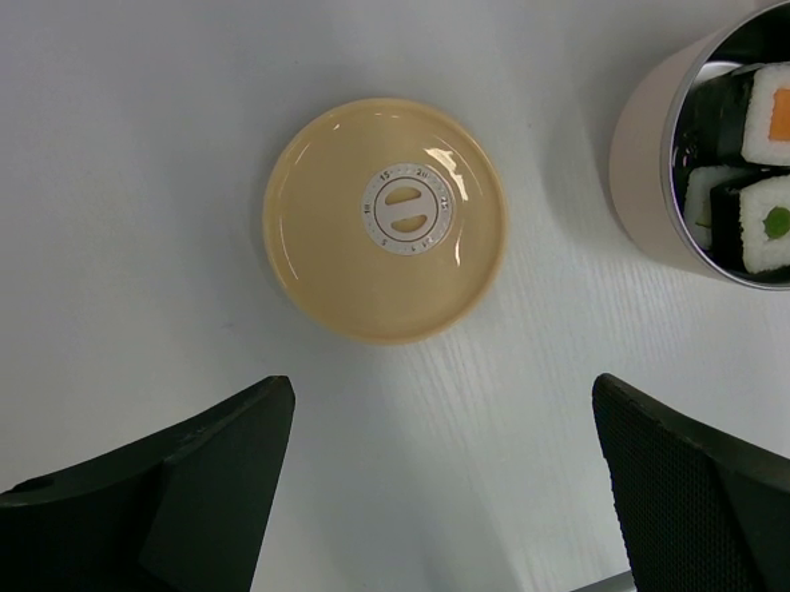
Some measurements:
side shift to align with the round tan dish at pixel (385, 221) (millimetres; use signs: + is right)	-26
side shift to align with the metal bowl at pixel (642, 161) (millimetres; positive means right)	88
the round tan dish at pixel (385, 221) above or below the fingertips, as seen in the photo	above
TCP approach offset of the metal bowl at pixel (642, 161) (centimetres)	11.9
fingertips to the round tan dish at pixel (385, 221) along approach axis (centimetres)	11.6
